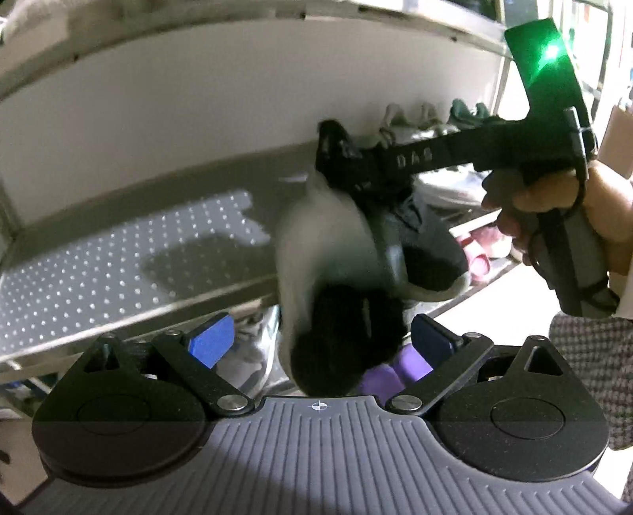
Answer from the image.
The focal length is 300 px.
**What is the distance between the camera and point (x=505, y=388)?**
Looks like 2.3 in.

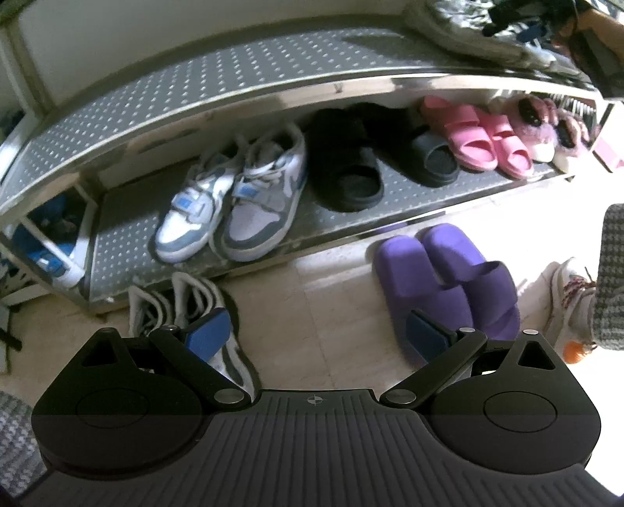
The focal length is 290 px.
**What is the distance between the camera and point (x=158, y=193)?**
Looks like 21.0 in.

